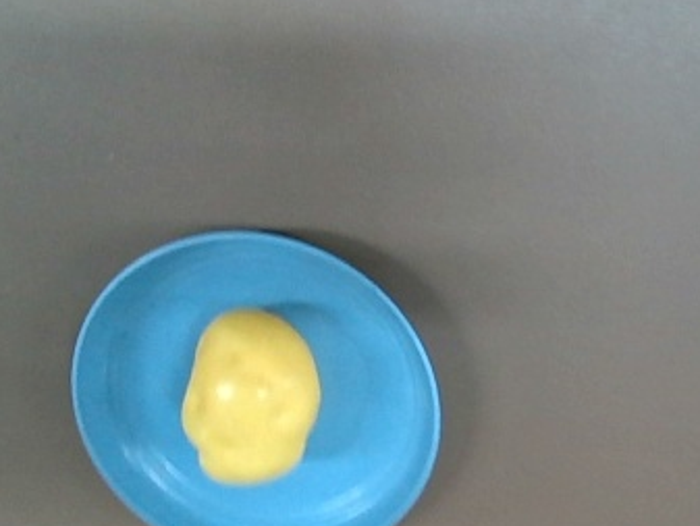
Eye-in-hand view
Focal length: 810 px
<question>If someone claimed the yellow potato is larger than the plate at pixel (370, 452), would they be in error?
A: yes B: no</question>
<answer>A: yes</answer>
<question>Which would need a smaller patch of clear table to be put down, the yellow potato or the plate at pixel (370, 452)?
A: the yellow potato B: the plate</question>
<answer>A: the yellow potato</answer>
